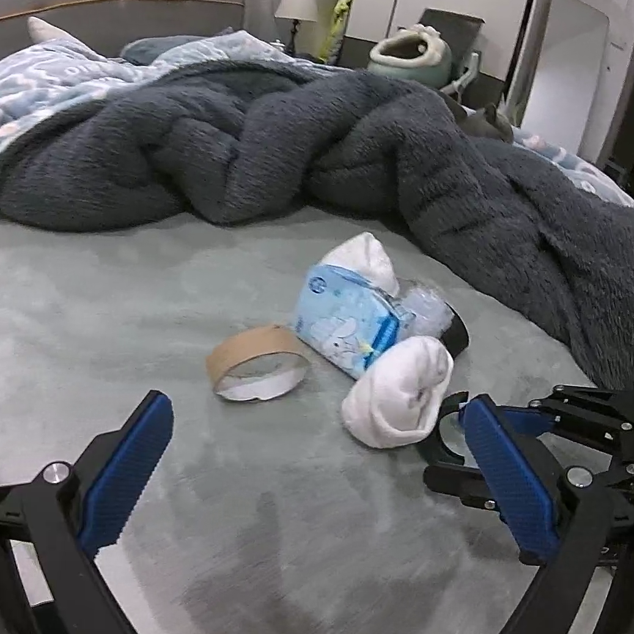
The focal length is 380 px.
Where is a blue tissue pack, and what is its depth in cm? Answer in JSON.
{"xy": [345, 317], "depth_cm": 23.8}
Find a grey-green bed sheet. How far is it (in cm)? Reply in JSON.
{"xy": [277, 546], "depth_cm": 15.1}
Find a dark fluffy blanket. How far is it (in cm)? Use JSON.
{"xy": [222, 140], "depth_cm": 36.8}
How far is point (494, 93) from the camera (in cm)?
168.1
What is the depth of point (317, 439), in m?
0.204
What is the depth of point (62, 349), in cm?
21.9
